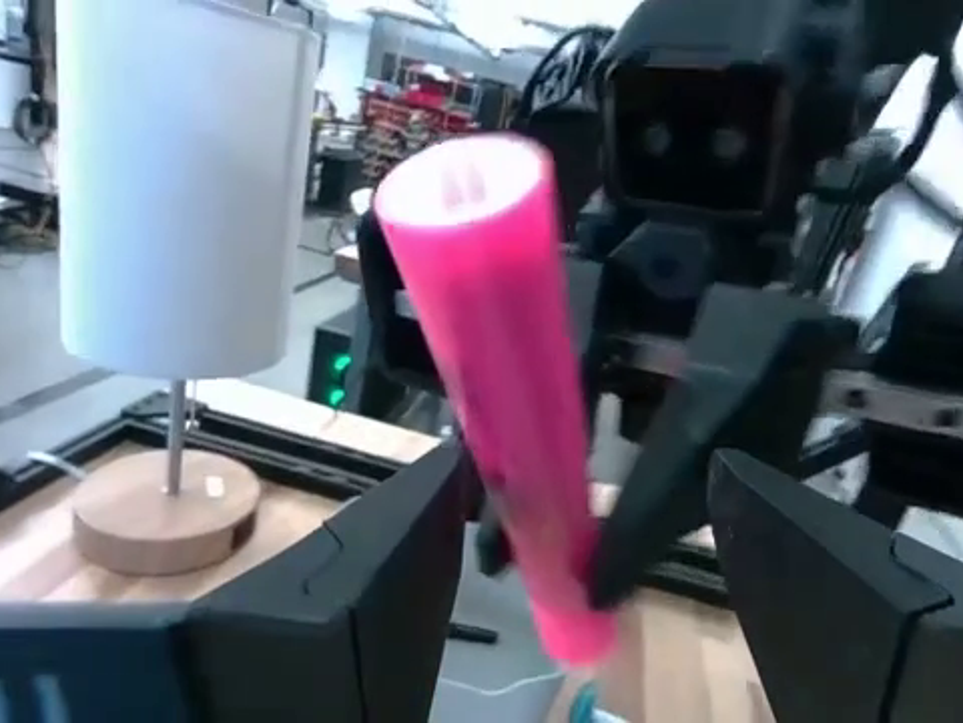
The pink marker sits 3 centimetres from the gripper's fingertips.
